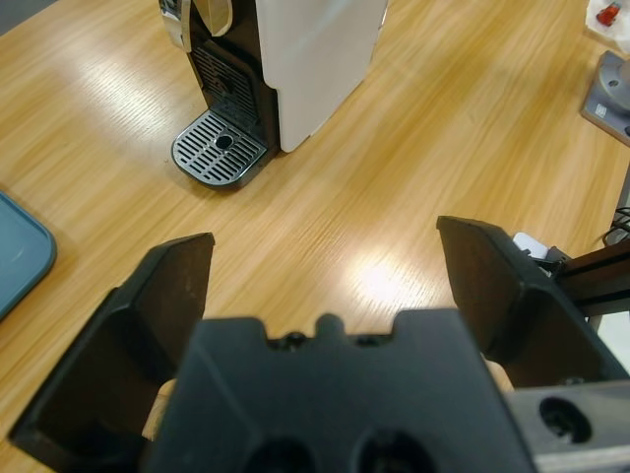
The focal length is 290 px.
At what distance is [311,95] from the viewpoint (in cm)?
30.2

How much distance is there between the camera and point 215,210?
1.039 feet

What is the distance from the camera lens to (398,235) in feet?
1.093

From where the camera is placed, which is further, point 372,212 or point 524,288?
point 372,212

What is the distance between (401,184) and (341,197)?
0.255 ft

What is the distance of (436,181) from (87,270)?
15.47 inches

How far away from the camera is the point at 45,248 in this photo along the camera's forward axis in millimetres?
280

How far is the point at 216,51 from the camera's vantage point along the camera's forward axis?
23.7cm

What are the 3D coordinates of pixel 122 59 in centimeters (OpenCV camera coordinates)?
(-25.4, -24.9, 36.6)

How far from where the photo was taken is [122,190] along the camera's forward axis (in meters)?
0.311

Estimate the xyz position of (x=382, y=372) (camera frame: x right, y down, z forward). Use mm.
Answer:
(11, 21, 52)

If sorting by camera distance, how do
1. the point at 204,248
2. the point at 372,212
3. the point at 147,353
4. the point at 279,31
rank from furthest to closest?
the point at 372,212 > the point at 279,31 > the point at 204,248 > the point at 147,353

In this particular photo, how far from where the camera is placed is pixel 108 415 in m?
0.070

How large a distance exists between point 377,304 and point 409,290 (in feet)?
0.131

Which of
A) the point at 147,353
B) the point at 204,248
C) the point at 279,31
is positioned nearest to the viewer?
the point at 147,353

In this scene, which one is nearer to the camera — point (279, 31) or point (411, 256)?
point (279, 31)

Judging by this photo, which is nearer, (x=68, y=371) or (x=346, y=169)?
(x=68, y=371)

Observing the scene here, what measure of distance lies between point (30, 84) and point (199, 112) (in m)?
0.211

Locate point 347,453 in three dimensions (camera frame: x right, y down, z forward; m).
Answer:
(0.004, 0.029, 0.042)

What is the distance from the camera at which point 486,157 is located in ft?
1.258

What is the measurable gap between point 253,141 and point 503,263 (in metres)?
0.299

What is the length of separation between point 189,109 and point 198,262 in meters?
0.319

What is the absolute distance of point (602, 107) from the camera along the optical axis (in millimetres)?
427
